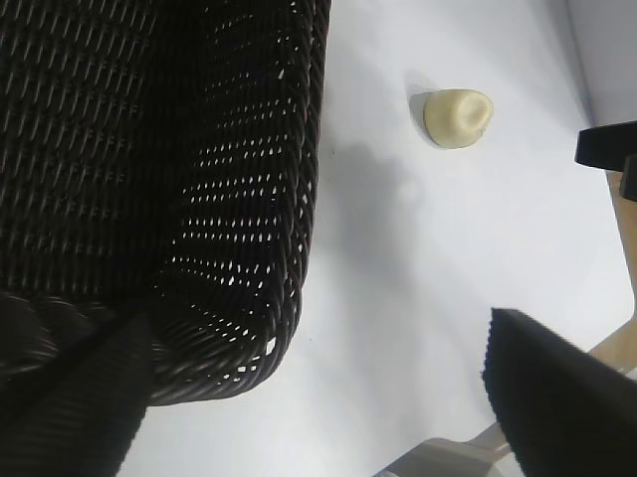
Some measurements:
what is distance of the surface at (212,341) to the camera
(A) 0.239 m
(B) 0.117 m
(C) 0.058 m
(A)
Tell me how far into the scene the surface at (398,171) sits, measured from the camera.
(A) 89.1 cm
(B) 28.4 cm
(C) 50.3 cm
(C)
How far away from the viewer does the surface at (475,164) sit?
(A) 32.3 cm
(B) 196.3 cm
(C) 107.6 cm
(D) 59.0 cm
(D)
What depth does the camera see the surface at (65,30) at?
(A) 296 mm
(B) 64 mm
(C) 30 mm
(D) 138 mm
(A)
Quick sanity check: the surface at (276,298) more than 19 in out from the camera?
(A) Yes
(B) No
(B)
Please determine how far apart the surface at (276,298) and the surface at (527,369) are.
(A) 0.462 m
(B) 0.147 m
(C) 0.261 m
(B)
